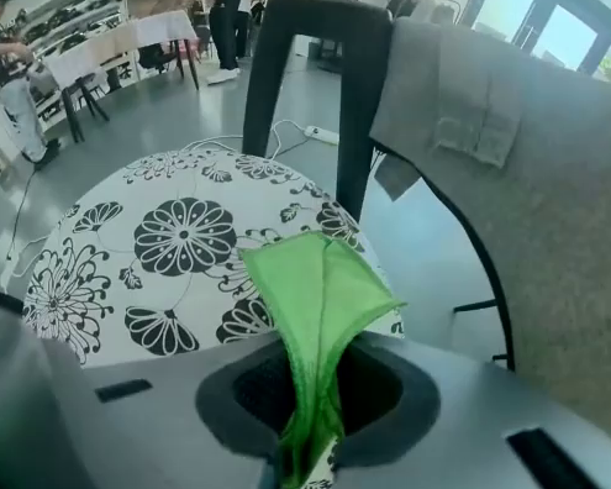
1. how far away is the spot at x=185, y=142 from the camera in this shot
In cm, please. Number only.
89.5
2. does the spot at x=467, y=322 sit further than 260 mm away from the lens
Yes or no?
yes
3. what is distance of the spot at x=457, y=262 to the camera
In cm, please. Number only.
78.7
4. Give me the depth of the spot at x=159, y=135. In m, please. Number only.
0.915
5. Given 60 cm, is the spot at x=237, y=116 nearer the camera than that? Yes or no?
no
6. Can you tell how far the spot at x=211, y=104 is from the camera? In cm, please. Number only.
114.2
